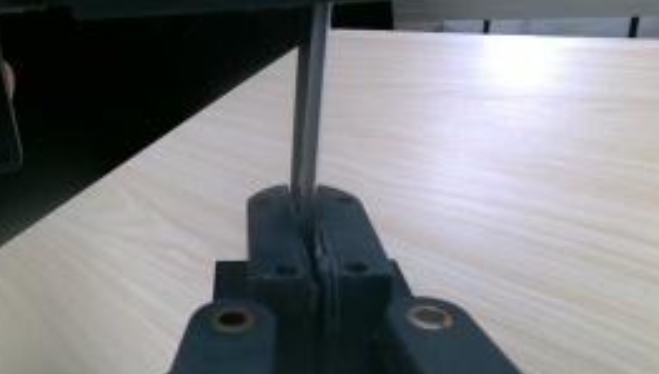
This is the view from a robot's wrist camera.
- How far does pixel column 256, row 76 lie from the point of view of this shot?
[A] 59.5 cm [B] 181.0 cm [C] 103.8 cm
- A
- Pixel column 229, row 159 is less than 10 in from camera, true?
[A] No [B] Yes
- A
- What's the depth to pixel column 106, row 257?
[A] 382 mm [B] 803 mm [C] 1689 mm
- A
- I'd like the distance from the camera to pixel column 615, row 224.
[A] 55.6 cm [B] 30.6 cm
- B
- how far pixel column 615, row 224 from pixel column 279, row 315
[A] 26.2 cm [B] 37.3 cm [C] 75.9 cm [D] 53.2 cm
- A
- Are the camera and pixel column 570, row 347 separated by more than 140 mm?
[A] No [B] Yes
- B
